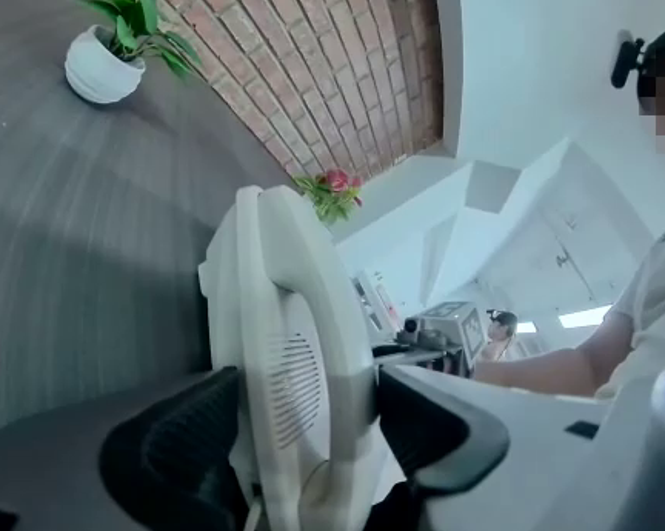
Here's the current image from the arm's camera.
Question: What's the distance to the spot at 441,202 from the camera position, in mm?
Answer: 1091

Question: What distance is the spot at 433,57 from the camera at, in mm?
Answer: 602

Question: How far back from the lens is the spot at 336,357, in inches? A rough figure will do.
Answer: 3

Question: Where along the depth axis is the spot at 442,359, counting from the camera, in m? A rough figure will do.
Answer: 0.25

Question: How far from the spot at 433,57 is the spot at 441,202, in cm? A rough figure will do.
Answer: 65

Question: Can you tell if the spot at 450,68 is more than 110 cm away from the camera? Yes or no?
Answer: No

